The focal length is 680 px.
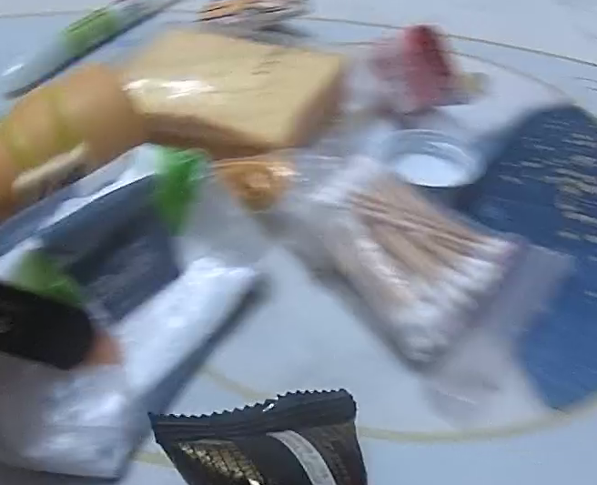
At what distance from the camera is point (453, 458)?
19.7cm

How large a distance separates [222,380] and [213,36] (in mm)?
191

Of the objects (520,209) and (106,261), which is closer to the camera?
(106,261)

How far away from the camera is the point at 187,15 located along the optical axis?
0.407 meters

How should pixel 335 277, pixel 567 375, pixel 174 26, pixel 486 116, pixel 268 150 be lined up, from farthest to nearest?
1. pixel 174 26
2. pixel 486 116
3. pixel 268 150
4. pixel 335 277
5. pixel 567 375

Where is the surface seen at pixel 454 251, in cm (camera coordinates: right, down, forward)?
(5.4, 0.2, 23.3)

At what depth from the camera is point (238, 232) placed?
0.772 ft

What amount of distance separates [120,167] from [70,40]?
0.634 feet

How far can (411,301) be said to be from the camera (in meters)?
0.218

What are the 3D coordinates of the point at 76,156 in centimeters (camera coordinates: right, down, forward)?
(-8.0, -3.3, 23.7)

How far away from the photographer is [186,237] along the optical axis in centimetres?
22.4

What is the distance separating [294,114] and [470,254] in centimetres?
9.9

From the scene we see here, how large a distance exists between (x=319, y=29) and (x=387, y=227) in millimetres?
196

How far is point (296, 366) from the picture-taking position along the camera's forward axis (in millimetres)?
221

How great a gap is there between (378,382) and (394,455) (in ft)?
0.089

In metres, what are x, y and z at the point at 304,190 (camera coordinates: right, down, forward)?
(0.002, -0.019, 0.244)

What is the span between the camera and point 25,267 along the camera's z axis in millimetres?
187

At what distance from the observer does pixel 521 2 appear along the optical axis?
17.00 inches

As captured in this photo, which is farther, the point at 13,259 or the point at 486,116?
the point at 486,116

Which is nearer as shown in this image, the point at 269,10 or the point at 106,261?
the point at 106,261

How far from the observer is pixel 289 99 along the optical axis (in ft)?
0.953

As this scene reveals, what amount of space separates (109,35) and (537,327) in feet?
0.971

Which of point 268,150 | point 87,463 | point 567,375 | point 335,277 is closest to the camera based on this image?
point 87,463
